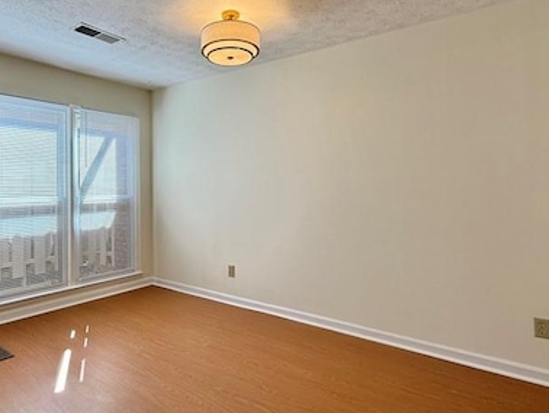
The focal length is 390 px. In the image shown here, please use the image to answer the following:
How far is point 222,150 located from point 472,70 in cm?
225

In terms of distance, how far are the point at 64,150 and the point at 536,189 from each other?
3858mm

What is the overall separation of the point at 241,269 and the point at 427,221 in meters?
1.80

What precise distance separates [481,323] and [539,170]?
1.06 metres

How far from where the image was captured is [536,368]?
2.77 meters

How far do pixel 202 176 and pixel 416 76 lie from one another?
227 centimetres

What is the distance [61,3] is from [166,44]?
929 millimetres

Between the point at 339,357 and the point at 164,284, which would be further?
the point at 164,284

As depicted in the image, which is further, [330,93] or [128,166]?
[128,166]

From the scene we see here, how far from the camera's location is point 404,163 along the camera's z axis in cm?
313

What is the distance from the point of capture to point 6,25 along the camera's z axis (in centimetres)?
247

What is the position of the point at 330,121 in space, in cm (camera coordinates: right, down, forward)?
(45, -74, 342)

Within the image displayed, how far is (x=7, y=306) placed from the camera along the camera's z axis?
3.20 meters

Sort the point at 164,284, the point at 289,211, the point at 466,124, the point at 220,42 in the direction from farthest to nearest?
the point at 164,284 > the point at 289,211 > the point at 466,124 > the point at 220,42

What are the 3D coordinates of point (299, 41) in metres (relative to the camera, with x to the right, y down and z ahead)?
(0.19, -1.36, 3.18)

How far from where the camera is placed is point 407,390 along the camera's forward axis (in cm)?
256

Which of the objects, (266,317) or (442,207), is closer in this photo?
(442,207)

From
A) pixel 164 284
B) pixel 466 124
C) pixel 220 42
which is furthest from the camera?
pixel 164 284

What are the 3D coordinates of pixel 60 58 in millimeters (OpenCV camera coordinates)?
(-1990, -1370, 3228)

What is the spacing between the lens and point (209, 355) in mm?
2841

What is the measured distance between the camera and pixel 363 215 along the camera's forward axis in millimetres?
3321

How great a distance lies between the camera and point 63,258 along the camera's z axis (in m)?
3.64

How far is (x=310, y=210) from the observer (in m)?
3.57
